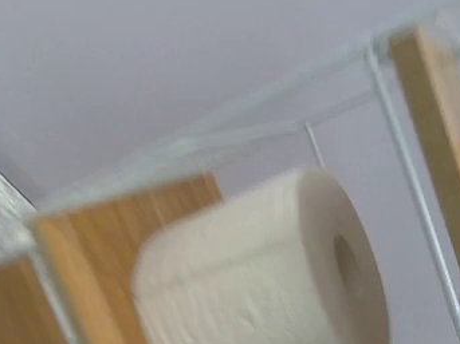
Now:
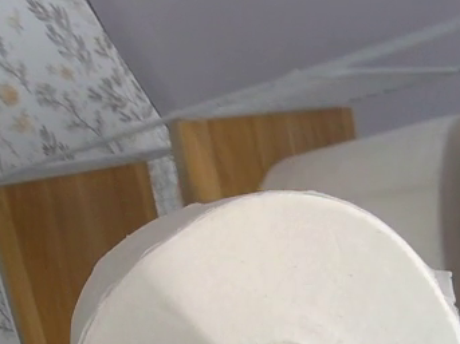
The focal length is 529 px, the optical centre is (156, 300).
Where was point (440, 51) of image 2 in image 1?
[280, 110]
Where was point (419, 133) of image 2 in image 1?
[272, 190]
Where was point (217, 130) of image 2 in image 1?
[80, 219]
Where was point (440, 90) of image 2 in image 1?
[289, 144]
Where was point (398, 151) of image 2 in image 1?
[258, 211]
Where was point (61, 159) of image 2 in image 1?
out of view
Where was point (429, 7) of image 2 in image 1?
[260, 74]
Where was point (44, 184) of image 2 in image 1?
out of view
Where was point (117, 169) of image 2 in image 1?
out of view
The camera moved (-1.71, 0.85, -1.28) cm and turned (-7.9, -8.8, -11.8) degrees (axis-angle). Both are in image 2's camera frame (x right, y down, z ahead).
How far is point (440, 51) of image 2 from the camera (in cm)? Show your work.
Same point in image 1: (280, 110)
Lens distortion: too large to triangulate
Depth by eye ≈ 42.3 cm
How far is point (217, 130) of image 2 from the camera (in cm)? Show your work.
Same point in image 1: (80, 219)
Lens distortion: small
With the camera's turn undone = (80, 219) rotated by (7.9, 8.8, 11.8) degrees = (186, 138)
Shift in x = 186 - 217 = -31 px
Pixels from centre = 186 - 156 = 30 px
Depth = (focal length * move right - pixels from centre * move ahead) / shift = (529 * (-1.71) - 30 * (-1.28)) / (-31) = (-904.59 - (-38.4)) / (-31) = -866.19 / (-31) = 27.9 cm
